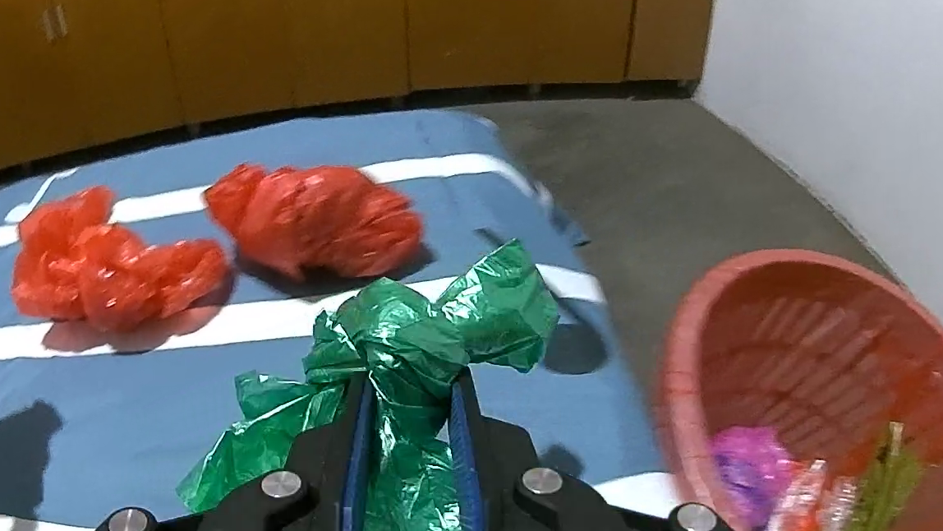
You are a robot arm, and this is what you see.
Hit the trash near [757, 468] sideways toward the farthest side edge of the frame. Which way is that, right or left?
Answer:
Left.
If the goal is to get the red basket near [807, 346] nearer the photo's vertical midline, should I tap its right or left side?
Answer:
Right.
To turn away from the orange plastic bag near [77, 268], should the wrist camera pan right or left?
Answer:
Right.
